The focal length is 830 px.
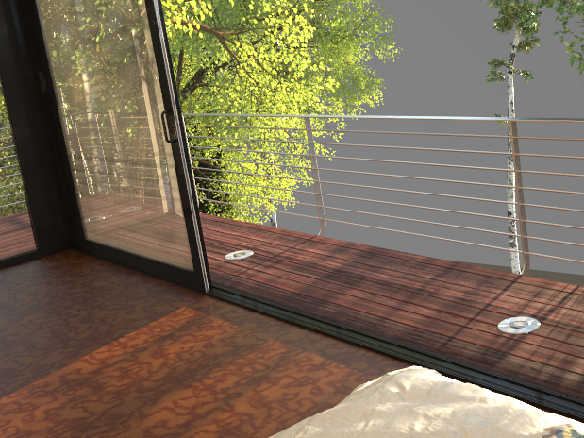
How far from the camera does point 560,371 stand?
116 inches

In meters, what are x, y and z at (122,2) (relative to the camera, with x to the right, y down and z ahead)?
(-0.89, -1.15, 4.47)

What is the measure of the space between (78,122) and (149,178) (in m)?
0.91

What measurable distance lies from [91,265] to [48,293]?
503 millimetres

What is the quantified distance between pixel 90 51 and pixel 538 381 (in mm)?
3285

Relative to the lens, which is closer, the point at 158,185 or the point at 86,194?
the point at 158,185

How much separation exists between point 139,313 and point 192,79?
1327 cm

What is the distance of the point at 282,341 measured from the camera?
3713mm

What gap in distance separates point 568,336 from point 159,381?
166 centimetres

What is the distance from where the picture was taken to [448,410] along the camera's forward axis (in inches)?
62.9

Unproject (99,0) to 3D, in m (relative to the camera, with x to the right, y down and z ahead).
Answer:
(-1.06, -1.21, 4.69)

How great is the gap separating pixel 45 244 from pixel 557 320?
380 centimetres

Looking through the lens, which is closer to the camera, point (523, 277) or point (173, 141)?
point (523, 277)

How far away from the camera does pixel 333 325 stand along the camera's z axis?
377 centimetres

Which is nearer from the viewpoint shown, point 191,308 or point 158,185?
point 191,308

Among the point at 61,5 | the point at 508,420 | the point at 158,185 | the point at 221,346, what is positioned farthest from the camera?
the point at 61,5

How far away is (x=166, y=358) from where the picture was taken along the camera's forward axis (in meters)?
3.75

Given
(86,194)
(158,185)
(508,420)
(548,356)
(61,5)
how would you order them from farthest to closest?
(86,194) → (61,5) → (158,185) → (548,356) → (508,420)

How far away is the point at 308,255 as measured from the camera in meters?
4.94

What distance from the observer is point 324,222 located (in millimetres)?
5387

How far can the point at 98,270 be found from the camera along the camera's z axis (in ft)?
17.7

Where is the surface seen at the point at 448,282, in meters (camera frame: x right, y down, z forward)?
(0.77, 0.32, 4.08)

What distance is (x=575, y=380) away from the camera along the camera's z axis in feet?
9.39
